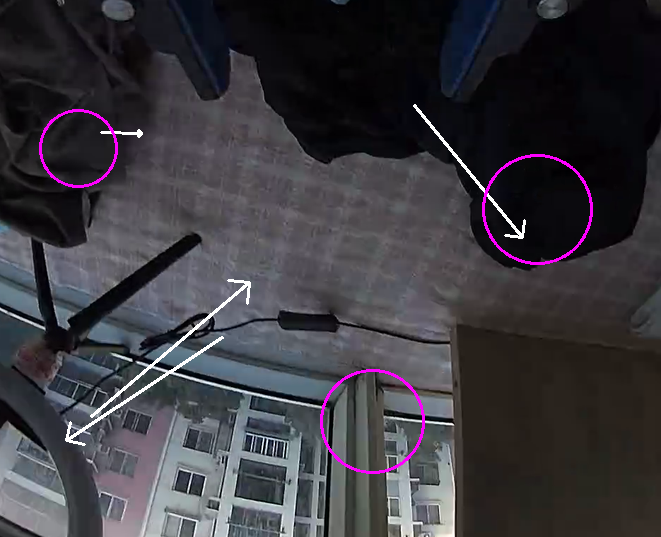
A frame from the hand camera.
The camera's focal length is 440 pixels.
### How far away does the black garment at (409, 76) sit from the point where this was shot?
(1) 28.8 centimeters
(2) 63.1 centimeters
(1)

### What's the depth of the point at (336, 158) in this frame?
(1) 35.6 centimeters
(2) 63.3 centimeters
(1)

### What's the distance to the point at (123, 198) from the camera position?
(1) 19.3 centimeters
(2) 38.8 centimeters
(2)

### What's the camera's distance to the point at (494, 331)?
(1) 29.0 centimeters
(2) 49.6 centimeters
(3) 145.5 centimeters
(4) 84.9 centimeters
(2)

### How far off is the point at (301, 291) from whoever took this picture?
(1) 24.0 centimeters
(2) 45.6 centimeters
(2)

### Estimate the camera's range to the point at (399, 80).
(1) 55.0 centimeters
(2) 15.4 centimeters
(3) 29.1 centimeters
(3)

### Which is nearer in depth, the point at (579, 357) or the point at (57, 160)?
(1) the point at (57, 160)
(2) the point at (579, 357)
(1)

